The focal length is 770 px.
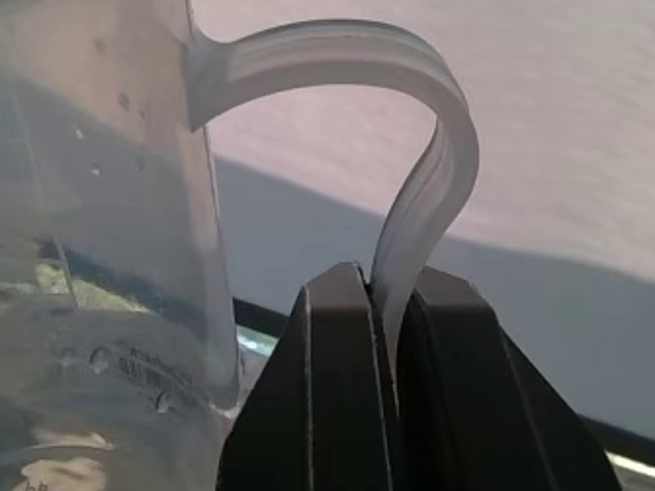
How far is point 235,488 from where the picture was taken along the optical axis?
6.4cm

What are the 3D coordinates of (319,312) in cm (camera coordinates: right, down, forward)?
(-0.1, 0.7, 8.0)

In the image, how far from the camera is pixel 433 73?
85 millimetres

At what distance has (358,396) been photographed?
0.070 metres

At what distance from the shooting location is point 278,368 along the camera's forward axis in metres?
0.074

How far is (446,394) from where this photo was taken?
7.0 centimetres

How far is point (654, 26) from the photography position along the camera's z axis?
1.953ft

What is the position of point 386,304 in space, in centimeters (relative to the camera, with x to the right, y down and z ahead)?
(0.6, 0.6, 8.3)

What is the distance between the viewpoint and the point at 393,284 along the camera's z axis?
0.270ft

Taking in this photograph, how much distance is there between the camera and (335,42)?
84mm

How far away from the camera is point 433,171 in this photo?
79mm

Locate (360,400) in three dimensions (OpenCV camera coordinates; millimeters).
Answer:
(3, 14, 70)
